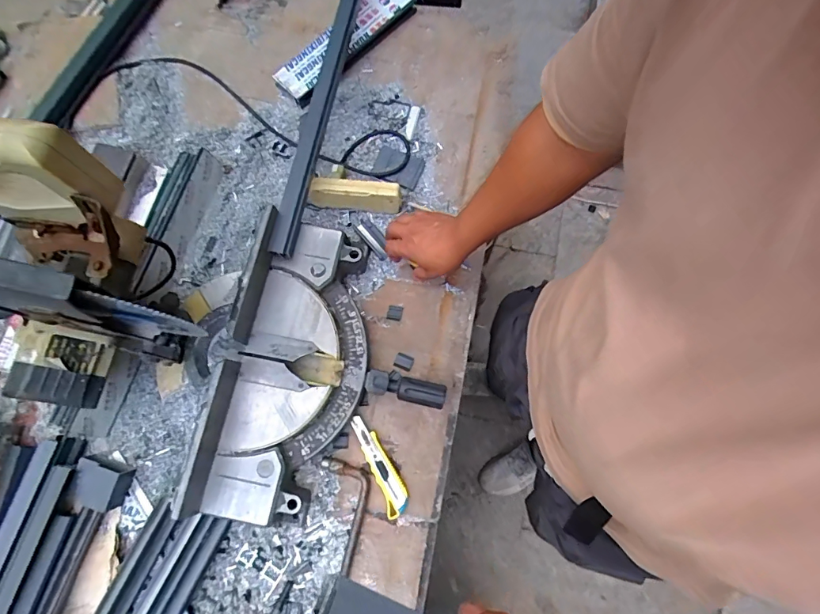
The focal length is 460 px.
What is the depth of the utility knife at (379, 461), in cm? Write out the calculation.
Edges: (359, 415), (399, 516)
Physical size across the line of sight ≈ 17.6 cm
Size in the image = √((399 − 359)² + (516 − 415)²) = 109 px
Depth = focal length × physical size / size in the image = 460 × 17.6 / 109 = 74.3 cm
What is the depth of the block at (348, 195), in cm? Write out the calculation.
Edges: (308, 191), (402, 200)
Physical size across the line of sight ≈ 17.4 cm
Size in the image = √((402 − 308)² + (200 − 191)²) = 94 px
Depth = focal length × physical size / size in the image = 460 × 17.4 / 94 = 85.1 cm
